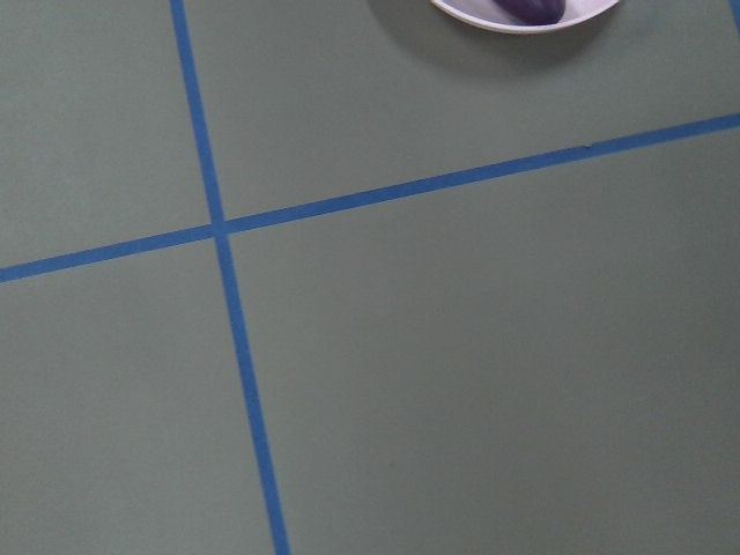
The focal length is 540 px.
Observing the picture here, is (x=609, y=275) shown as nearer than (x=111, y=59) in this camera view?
Yes

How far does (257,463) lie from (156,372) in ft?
0.308

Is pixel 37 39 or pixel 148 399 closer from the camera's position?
pixel 148 399

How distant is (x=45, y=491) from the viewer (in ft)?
1.209

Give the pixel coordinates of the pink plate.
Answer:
(584,6)

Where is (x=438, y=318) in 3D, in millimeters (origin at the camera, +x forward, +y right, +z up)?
(369, 47, -27)

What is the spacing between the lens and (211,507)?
36.3 cm

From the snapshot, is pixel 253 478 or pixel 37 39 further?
pixel 37 39

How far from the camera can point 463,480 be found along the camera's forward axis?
35.7 centimetres

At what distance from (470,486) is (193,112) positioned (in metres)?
0.327

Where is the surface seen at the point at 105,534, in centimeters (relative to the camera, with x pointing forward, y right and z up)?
(36.4, -18.0, -17.4)

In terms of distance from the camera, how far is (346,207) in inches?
14.98

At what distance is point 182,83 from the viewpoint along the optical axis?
396mm

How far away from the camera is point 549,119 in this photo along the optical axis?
380 mm

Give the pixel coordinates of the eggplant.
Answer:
(530, 10)

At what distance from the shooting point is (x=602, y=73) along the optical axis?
1.255 ft

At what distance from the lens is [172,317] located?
37.7 cm

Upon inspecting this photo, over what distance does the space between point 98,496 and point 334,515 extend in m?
0.163

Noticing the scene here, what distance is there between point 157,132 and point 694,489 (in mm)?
444
